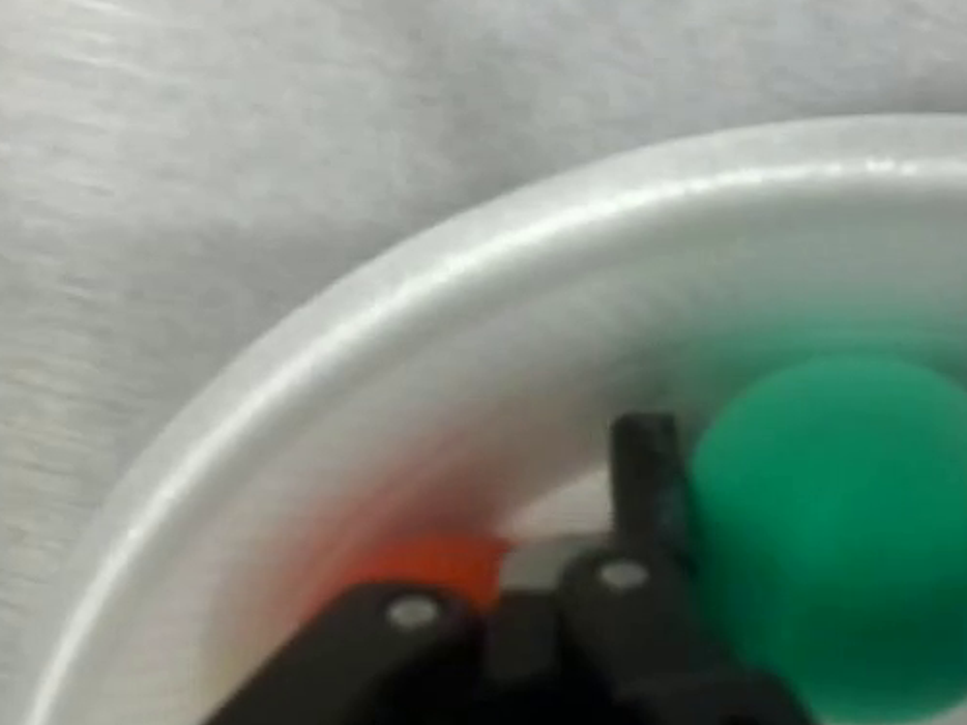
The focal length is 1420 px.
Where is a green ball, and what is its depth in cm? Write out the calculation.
Position in the image: (867, 542)
Opposite edges: (827, 358), (917, 720)
Size in the image = sqrt((917 - 827)^2 + (720 - 358)^2) = 373 px
Physical size: about 3.9 cm
Distance = focal length * physical size / size in the image = 1420 * 3.9 / 373 = 14.8 cm
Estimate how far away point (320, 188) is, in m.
0.177
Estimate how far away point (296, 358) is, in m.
0.154
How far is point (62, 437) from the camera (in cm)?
18.8
